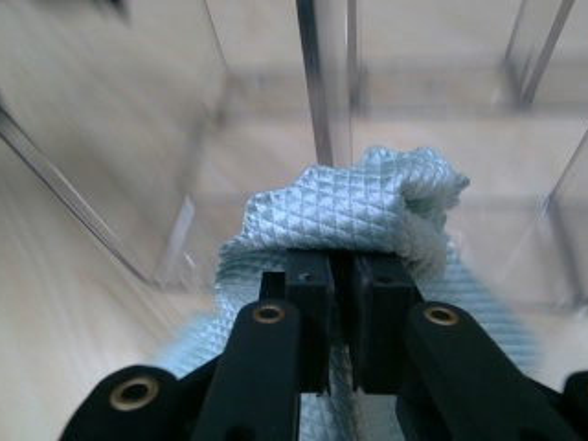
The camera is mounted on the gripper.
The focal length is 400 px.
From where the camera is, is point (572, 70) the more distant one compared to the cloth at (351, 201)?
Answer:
yes
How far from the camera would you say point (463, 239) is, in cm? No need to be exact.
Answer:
16
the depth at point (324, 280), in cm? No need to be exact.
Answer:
8
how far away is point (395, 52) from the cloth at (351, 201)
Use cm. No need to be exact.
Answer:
18
